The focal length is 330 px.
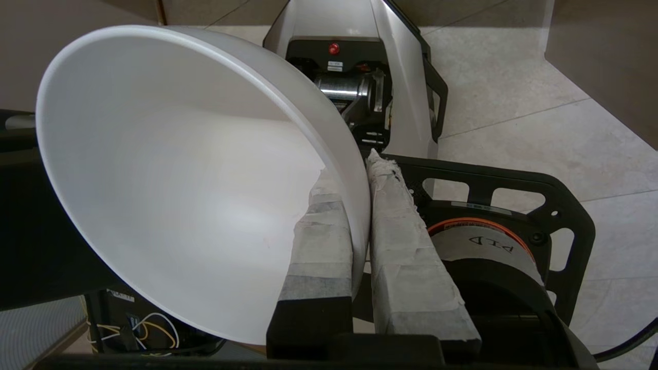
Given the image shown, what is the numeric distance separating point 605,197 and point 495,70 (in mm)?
549

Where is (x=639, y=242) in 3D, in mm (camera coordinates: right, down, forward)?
(1017, 186, 1082)

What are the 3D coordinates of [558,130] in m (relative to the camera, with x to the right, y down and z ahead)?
(0.690, -0.173, 1.001)

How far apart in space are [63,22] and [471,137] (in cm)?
129.1

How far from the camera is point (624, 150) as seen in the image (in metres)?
0.97

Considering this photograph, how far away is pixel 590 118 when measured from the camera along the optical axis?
0.96 m

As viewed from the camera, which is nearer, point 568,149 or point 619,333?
point 568,149

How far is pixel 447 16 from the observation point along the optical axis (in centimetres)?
95.2

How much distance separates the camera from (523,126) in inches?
40.49

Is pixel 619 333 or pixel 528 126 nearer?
pixel 528 126

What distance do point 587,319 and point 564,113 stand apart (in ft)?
2.83

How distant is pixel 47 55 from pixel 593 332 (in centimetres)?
210.8

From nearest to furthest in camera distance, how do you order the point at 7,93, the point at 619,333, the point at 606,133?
the point at 7,93, the point at 606,133, the point at 619,333

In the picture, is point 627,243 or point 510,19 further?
point 627,243

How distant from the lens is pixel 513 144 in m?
1.06

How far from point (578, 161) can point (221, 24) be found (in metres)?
1.29

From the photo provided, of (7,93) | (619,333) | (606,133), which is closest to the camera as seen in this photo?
(7,93)

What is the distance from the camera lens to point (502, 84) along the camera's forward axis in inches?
39.03

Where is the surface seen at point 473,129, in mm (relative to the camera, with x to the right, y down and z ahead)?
(464, -187, 1082)

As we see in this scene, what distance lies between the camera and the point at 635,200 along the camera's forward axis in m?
1.03

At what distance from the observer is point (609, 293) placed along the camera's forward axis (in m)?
1.20

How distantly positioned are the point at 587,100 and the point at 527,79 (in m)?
0.17

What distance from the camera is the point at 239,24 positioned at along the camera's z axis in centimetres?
117.0
